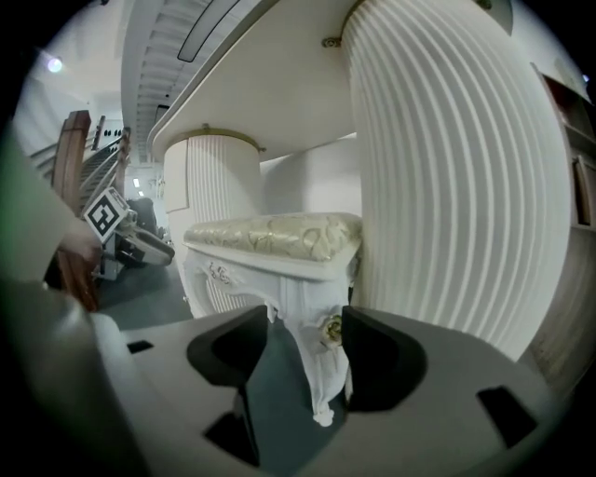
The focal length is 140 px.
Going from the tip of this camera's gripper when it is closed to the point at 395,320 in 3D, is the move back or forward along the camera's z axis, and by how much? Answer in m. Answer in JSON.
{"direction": "back", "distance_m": 0.050}

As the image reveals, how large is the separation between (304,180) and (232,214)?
0.40 m

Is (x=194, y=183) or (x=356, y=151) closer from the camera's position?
(x=194, y=183)

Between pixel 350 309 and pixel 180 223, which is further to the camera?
pixel 180 223

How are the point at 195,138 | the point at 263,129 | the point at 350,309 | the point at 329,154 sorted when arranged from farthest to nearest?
the point at 329,154, the point at 263,129, the point at 195,138, the point at 350,309

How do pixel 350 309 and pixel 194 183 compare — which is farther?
pixel 194 183

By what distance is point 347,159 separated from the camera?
0.53m

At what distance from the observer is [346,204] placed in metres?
0.58

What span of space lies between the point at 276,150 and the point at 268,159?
0.317ft

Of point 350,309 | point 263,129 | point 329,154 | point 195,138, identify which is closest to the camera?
point 350,309

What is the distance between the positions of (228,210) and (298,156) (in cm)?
45.1

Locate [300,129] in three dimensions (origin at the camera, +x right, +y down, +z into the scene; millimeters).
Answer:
(2, -397, 442)

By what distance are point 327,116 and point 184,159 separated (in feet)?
1.56

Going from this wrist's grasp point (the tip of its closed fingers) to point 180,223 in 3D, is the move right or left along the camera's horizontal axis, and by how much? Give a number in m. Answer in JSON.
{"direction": "left", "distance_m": 0.385}

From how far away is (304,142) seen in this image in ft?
1.75

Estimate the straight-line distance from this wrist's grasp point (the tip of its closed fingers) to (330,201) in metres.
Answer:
0.58

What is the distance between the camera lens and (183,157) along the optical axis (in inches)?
13.00

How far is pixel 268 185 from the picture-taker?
0.67 m

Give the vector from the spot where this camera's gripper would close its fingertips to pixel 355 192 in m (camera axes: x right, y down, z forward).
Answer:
(0.236, -0.239, 0.433)

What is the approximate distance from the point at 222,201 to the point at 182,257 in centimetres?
24.0

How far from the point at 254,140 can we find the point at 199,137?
0.21 m

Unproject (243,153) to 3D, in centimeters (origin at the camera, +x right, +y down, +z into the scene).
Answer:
(-20.2, -30.4, 44.0)

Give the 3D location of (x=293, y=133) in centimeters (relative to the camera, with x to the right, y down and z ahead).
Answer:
(-2.3, -39.9, 46.6)

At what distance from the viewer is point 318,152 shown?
1.937ft

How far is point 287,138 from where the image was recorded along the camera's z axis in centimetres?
49.5

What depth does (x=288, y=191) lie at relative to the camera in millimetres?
685

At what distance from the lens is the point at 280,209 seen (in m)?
0.69
